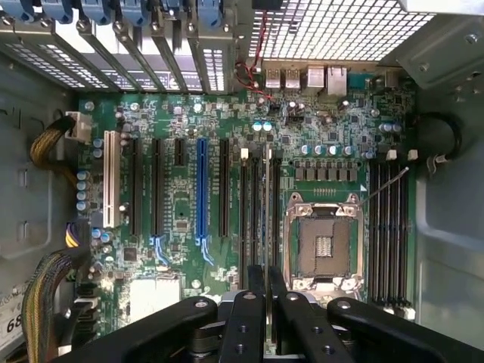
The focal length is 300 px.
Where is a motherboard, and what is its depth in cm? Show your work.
Position in the image: (200, 188)
Opposite edges: (78, 216), (414, 189)
Apparent size = √((414 - 78)² + (216 - 189)²) = 337 px
Real size ≈ 31.9 cm
Distance from the camera = focal length · real size / apparent size = 300 · 31.9 / 337 = 28.4 cm
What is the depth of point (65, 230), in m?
0.265
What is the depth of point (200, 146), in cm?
26.8
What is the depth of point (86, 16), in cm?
16.3
